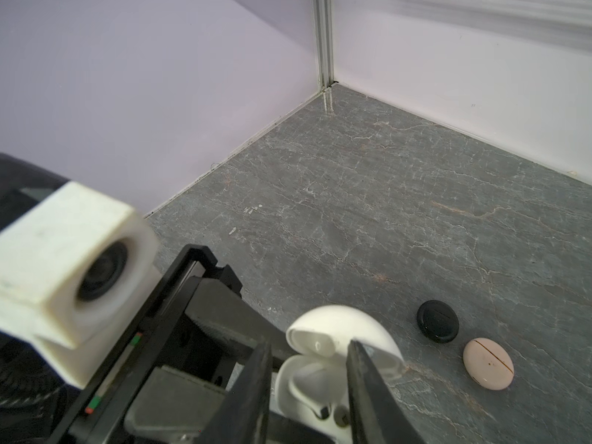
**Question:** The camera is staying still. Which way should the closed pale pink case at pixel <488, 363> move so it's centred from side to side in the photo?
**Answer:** left

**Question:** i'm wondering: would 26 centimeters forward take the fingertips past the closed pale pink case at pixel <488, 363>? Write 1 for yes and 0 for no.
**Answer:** 1

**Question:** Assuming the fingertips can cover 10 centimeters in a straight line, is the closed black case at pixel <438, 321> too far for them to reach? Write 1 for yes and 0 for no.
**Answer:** 1

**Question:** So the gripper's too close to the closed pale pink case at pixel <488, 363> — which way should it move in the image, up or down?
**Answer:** up

